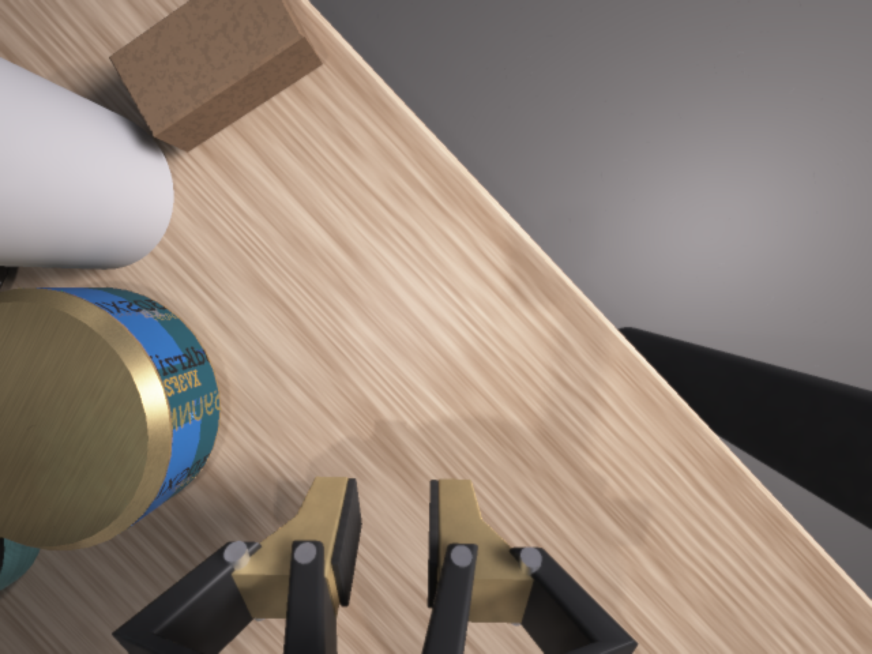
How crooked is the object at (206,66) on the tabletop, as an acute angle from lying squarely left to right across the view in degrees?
approx. 29 degrees
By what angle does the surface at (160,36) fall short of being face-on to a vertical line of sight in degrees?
approx. 0 degrees
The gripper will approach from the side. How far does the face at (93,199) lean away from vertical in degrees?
approx. 0 degrees
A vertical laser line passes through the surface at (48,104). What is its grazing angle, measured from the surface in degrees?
approx. 0 degrees
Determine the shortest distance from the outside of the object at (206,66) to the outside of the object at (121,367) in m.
approx. 0.054 m
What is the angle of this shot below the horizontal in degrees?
approx. 83 degrees
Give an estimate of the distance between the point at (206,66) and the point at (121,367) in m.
approx. 0.095 m
